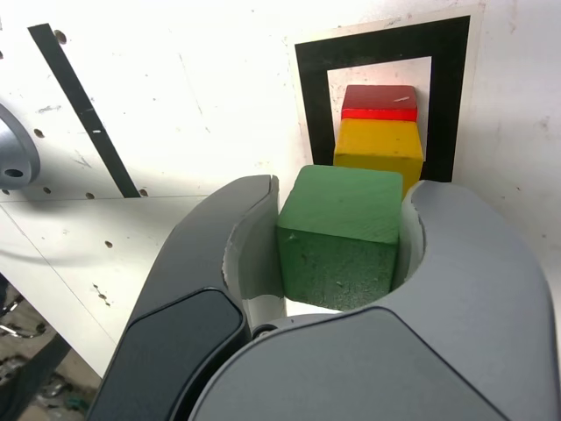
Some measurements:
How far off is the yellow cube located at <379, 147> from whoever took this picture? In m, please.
Around 0.163 metres.
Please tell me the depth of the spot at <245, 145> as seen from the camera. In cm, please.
Around 26.3 centimetres.
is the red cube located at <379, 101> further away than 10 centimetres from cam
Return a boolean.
True
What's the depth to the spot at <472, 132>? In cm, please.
Around 22.0 centimetres.
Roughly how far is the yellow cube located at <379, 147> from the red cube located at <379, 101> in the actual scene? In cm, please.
Around 4.5 centimetres.
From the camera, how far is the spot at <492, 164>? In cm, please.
Around 22.9 centimetres.
